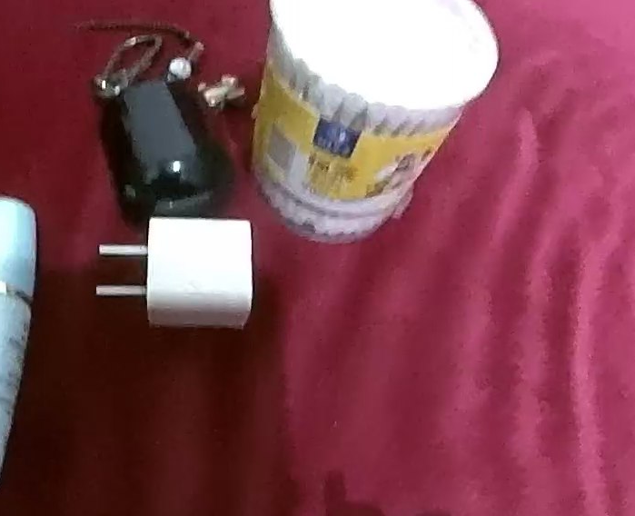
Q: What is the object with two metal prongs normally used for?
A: It plugs into a wall socket to charge or power a device.
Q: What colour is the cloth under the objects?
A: Dark red
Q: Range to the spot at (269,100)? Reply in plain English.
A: 15.7 centimetres.
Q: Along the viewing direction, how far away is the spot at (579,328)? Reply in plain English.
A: Around 21.4 centimetres.
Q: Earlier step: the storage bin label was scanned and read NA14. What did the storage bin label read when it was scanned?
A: NA14
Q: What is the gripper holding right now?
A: Nothing visible
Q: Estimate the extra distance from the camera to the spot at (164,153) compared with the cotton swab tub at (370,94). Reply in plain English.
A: The spot at (164,153) is farther by 2.9 centimetres.
